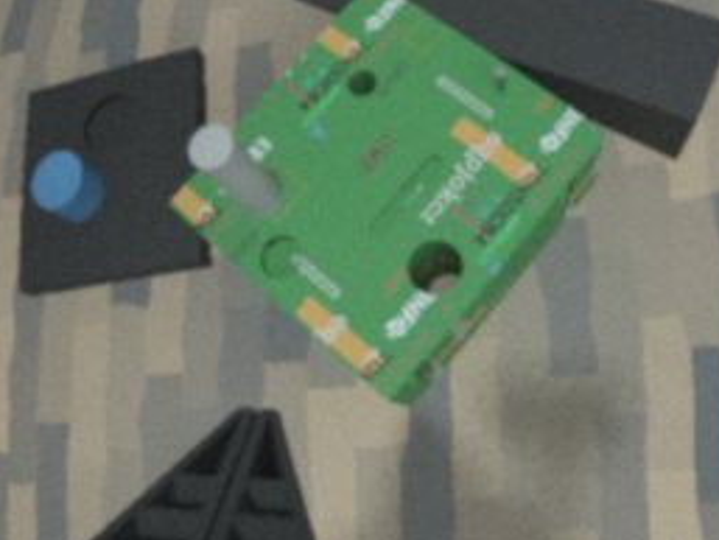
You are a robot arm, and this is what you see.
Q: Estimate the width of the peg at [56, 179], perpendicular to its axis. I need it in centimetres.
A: 2.9
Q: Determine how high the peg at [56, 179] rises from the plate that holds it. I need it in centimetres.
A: 2.1
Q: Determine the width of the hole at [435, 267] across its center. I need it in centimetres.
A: 2.0
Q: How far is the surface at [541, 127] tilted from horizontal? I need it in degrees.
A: 0
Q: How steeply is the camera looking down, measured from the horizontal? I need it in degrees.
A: 72
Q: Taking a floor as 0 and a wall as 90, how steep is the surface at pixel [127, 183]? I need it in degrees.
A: 0
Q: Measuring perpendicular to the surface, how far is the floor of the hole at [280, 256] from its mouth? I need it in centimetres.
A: 0.7
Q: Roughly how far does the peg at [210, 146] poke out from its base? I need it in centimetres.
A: 5.2
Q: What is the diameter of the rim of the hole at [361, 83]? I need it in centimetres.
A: 1.2
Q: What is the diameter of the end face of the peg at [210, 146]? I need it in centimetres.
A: 1.5
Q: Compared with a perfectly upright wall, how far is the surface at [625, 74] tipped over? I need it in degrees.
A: 78
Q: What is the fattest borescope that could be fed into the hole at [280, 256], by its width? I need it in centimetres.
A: 1.6
